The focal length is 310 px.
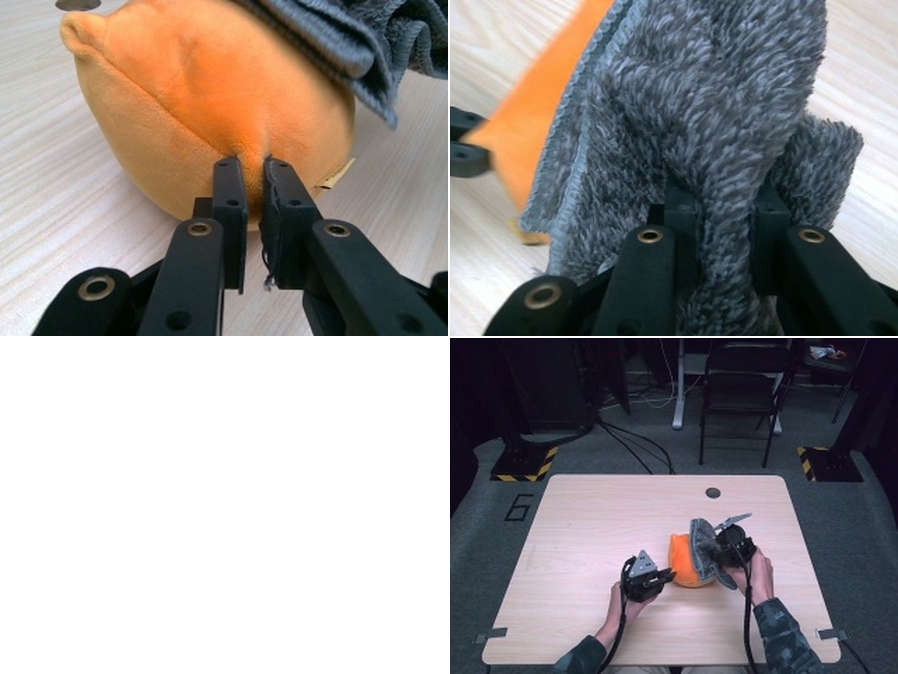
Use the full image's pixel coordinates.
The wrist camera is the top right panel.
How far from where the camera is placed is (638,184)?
9.5cm

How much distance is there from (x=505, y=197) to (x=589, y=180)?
141 mm

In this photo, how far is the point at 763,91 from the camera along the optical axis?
0.256ft

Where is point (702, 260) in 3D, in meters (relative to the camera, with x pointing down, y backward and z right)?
(0.024, -0.079, 0.008)

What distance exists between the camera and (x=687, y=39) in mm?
85

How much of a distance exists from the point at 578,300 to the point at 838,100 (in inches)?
8.77

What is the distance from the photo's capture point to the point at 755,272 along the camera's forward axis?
0.254 feet

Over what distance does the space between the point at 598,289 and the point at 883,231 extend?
0.628 ft

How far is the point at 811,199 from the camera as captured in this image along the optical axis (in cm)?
9.0

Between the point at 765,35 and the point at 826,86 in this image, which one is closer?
the point at 765,35

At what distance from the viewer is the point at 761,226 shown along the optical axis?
75 mm

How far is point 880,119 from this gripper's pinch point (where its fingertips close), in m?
0.171

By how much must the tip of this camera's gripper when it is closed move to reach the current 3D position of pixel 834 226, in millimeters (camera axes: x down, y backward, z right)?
(31, -77, 88)

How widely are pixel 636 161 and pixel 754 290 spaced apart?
49mm

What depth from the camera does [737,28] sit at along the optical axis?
0.081m

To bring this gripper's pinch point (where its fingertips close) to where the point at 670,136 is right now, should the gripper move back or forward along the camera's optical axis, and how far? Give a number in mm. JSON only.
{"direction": "back", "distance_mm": 28}

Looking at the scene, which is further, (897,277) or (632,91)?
(897,277)

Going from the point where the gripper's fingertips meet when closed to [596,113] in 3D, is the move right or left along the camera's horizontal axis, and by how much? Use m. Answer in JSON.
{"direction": "left", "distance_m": 0.037}

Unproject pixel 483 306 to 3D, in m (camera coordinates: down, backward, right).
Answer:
(0.083, -0.187, -0.115)

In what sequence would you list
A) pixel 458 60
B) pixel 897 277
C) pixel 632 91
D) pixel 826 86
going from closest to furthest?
1. pixel 632 91
2. pixel 897 277
3. pixel 826 86
4. pixel 458 60

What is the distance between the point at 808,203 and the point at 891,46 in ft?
0.714

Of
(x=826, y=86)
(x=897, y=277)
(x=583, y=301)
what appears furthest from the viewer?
(x=826, y=86)

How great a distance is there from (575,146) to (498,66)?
0.181 metres

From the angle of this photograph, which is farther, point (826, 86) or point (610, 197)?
point (826, 86)

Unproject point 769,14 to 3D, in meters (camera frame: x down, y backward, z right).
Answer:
(-0.040, -0.077, 0.025)

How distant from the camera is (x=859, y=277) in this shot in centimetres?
5.5

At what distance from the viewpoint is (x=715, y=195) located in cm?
7.8
